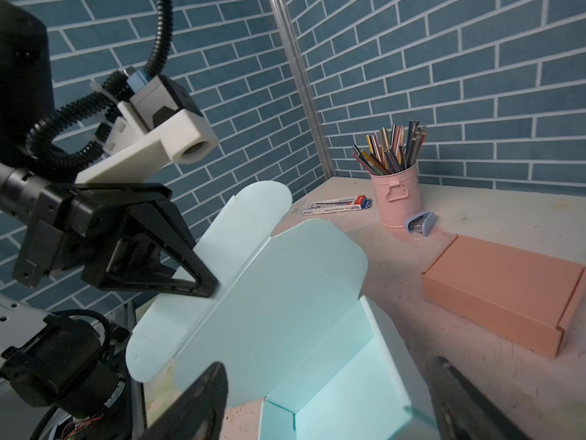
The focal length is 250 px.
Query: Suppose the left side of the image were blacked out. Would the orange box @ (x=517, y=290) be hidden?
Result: No
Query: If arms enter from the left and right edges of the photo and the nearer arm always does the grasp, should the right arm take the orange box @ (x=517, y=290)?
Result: Yes
